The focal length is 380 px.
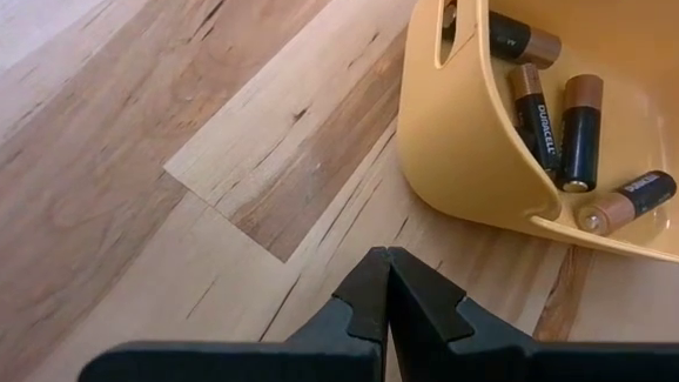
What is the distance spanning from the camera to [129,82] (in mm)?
111

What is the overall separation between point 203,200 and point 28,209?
41mm

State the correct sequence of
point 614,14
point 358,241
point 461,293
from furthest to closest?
point 614,14
point 358,241
point 461,293

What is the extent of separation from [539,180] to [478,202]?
0.024m

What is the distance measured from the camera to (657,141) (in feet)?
0.553

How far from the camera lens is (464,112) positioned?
0.083 metres

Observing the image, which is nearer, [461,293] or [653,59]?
[461,293]

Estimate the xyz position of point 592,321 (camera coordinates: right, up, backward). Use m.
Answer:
(0.101, -0.052, -0.145)

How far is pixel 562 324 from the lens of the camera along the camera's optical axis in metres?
0.140

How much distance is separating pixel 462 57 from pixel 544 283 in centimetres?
10.2

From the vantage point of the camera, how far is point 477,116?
8.0 cm

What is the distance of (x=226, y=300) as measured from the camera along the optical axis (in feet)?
0.349

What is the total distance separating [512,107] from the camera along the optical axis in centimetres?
15.0

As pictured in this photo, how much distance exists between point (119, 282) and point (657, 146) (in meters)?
0.219

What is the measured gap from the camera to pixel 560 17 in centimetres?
15.0

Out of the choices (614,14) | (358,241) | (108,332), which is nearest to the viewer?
(108,332)

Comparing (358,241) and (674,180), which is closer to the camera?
(358,241)

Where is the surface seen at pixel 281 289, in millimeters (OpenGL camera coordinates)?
(-17, -29, -111)

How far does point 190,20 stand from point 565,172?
142 mm

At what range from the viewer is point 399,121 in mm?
121

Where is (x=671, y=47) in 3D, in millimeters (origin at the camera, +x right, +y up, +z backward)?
(138, 60, -152)

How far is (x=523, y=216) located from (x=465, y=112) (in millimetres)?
33

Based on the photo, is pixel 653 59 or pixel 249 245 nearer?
pixel 249 245
